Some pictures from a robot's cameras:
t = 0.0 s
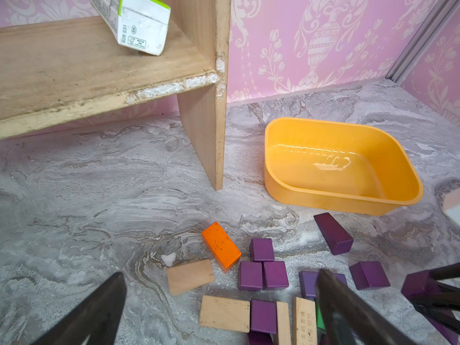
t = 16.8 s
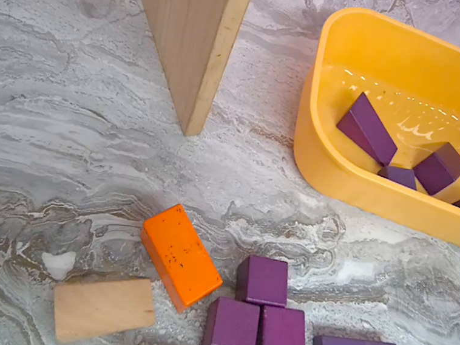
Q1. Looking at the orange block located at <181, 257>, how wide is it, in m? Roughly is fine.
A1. 0.03 m

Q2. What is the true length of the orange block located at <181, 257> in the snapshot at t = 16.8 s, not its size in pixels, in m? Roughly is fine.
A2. 0.06 m

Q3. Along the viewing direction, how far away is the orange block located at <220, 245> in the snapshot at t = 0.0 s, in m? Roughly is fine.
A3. 0.28 m

